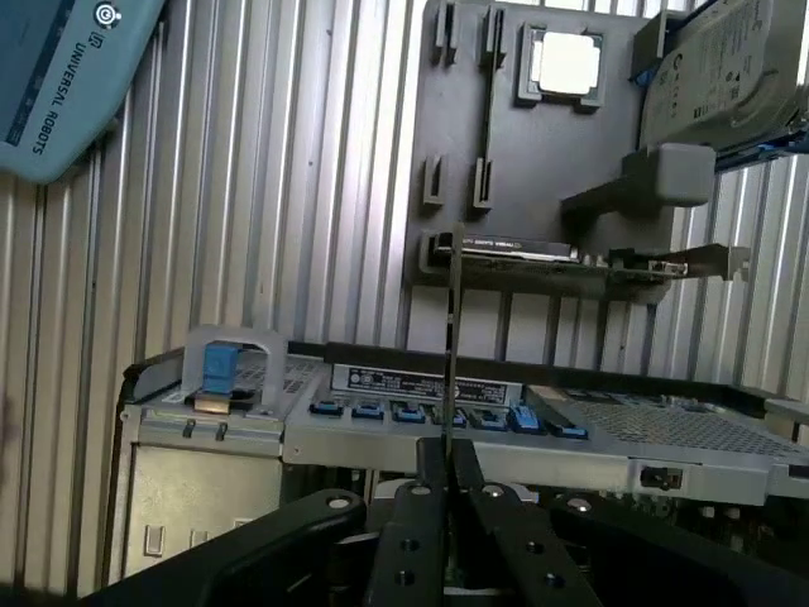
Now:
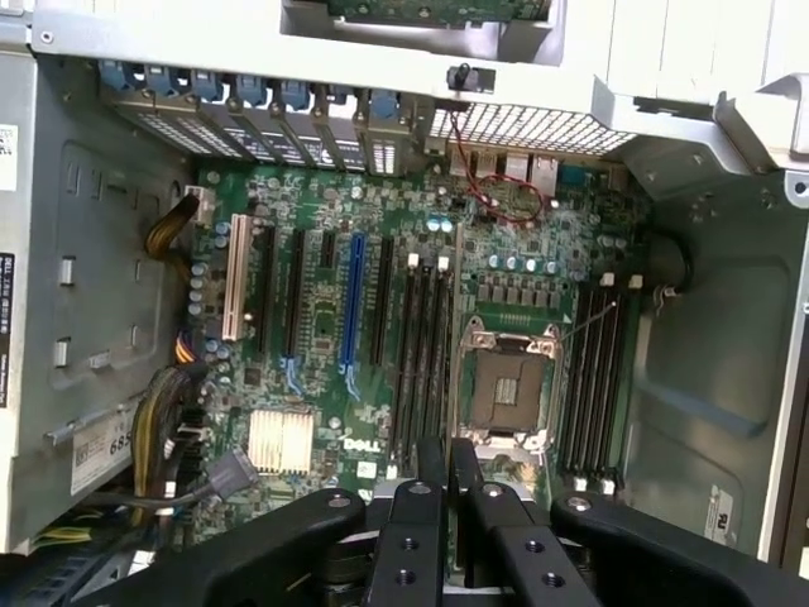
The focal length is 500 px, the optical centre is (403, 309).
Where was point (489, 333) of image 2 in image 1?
hidden
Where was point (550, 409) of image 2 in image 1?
out of view
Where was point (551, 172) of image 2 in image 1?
hidden
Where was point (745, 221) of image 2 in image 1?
out of view
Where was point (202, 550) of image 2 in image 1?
on the gripper
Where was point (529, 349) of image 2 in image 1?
hidden
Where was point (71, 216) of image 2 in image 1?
hidden
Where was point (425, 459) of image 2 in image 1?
on the gripper
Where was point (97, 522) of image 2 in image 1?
out of view
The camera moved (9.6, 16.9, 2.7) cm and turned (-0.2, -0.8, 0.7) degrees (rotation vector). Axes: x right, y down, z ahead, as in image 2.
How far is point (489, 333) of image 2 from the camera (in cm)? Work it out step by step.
Match in image 1: hidden, so can't triangulate
Depth ≈ 35.5 cm
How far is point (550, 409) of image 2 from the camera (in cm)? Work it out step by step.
Match in image 1: out of view, so can't triangulate
Depth ≈ 36.5 cm
